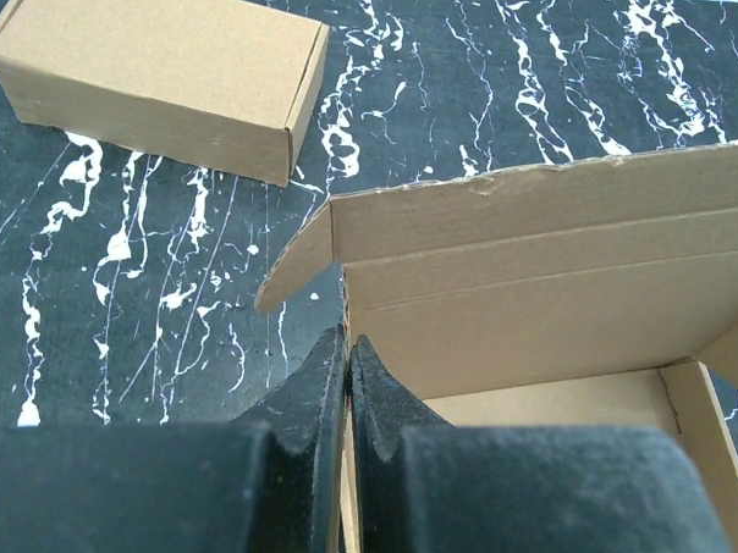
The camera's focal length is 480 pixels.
- Estimate the camera's range to the spot at (171, 9). Measure in cm. A rough figure will do.
= 29
- Does the spot at (302, 521) lie beyond 3 centimetres of the camera?
= Yes.
- Need depth of the spot at (529, 453) from the camera. Measure in cm. A rough figure will do.
= 3
- Along the viewing direction, how far away is the spot at (452, 195)? Measure in cm. A rough figure will do.
= 14
- Between the spot at (11, 292) and the spot at (552, 7), which is further from where the shot was taken?
= spot at (552, 7)
- Depth estimate for the spot at (467, 264), please. Measure in cm. A rough figure will do.
= 16
- The spot at (529, 453) and the spot at (452, 195): distance? Measure in cm. A rough figure will do.
= 11
- I want to know how far the spot at (11, 292) is from the spot at (552, 7). Measure in cm. A rough figure will do.
= 47
